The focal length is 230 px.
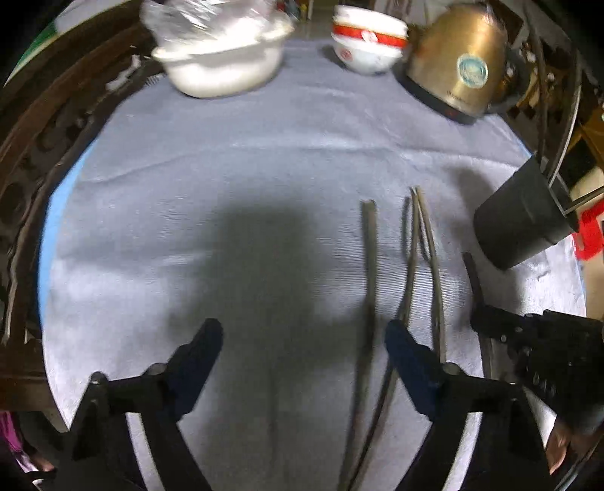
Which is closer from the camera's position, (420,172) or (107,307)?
(107,307)

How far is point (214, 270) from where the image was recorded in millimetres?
152

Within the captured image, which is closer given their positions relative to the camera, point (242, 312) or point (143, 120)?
point (242, 312)

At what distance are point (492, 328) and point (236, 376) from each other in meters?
0.191

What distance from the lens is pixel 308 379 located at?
0.133 meters

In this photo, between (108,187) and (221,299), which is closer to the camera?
(221,299)

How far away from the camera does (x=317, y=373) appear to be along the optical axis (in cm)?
13.4

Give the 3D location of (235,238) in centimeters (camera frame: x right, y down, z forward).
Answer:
(-4.7, -1.5, 16.1)

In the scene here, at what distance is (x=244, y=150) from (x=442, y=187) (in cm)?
19.5

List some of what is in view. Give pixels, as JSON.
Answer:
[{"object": "gold kettle", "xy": [461, 64]}, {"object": "cup", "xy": [517, 227]}, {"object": "plastic bag", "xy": [204, 24]}]

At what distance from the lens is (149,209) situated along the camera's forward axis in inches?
6.49

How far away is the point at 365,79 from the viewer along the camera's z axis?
26.0cm

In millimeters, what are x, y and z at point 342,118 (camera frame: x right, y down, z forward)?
(44, -152, 216)

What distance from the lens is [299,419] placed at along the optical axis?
0.124 m

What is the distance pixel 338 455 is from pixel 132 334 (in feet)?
0.557

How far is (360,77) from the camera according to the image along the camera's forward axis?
26.2 cm

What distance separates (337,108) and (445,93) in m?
0.168

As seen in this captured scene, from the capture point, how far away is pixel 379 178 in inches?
7.43
